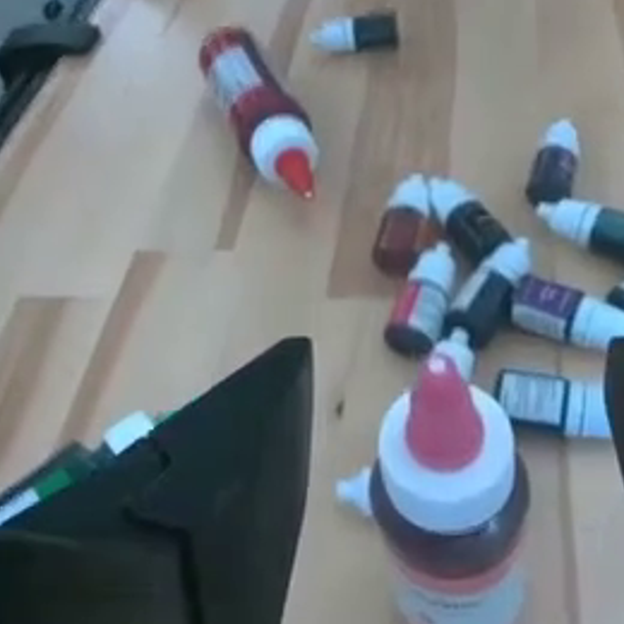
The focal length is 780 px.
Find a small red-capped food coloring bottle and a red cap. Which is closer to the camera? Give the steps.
Small red-capped food coloring bottle: at (265, 111), depth ≈ 34.6 cm
Red cap: at (445, 428), depth ≈ 14.5 cm
Compare the depths: 14.5 < 34.6
Closer to the camera: red cap
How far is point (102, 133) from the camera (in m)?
0.401
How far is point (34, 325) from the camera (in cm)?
31.4
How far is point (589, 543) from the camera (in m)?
0.231
